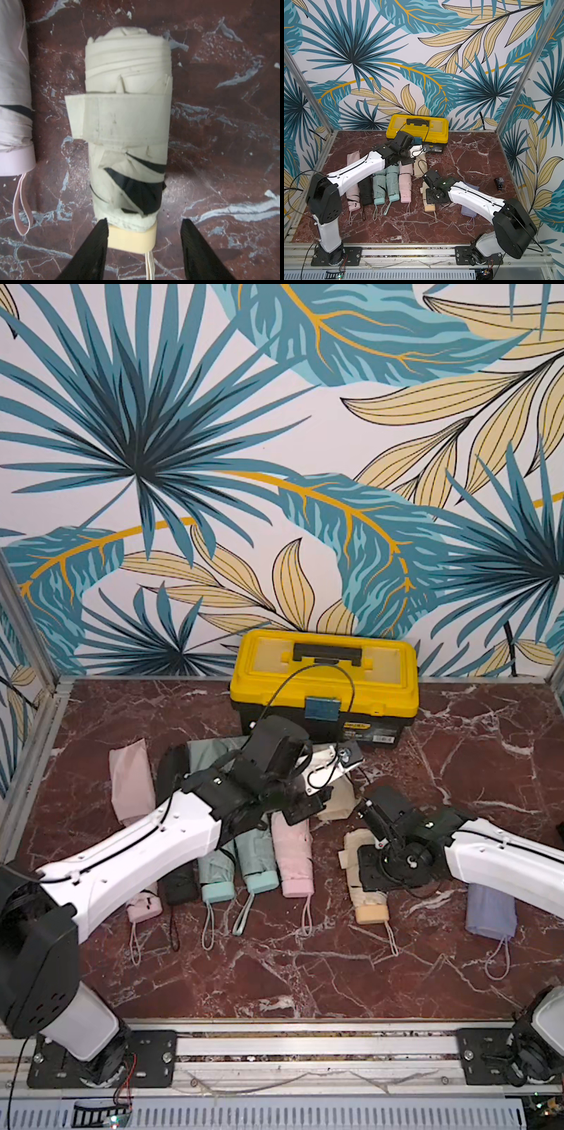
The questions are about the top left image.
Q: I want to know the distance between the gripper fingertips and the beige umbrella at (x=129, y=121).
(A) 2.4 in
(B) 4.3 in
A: (A)
